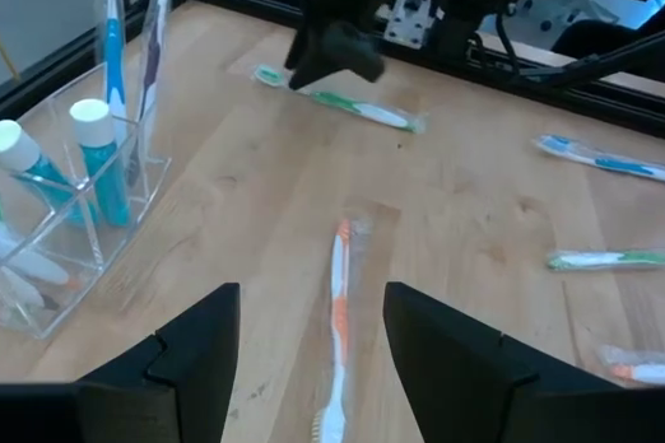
Distance from the claw tips to the green toothbrush at (x=641, y=257) is estimated at 400 mm.
